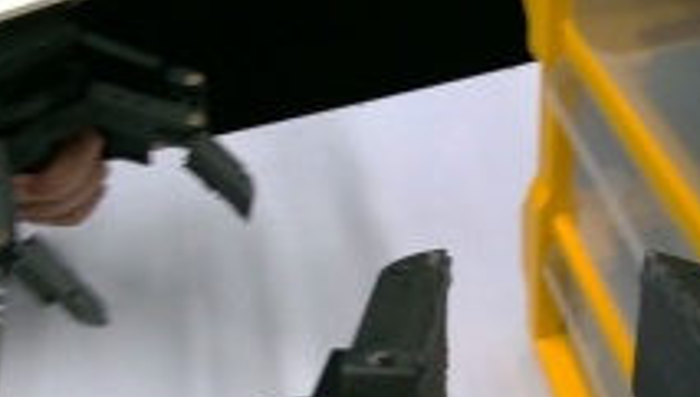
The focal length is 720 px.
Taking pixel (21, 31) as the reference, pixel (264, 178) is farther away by 0.21 m.
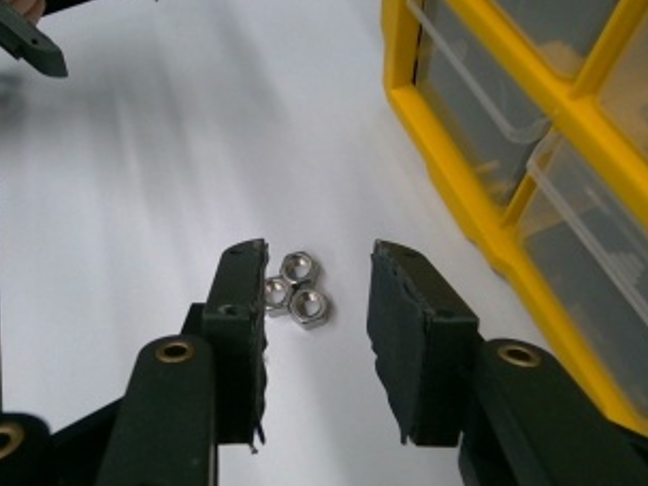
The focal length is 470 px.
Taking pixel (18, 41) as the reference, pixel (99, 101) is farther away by 0.16 m.
